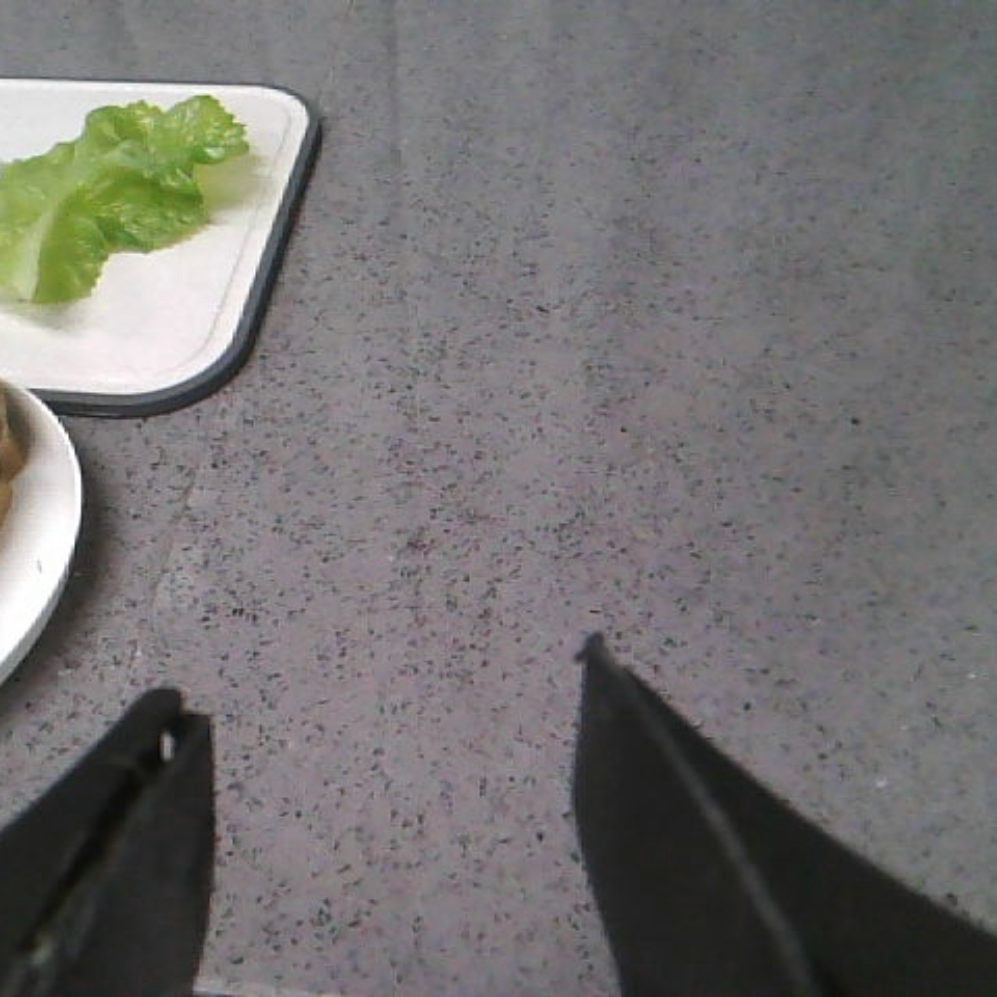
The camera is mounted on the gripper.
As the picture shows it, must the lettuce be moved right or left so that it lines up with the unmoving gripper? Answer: Right.
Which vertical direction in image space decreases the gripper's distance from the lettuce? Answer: Up.
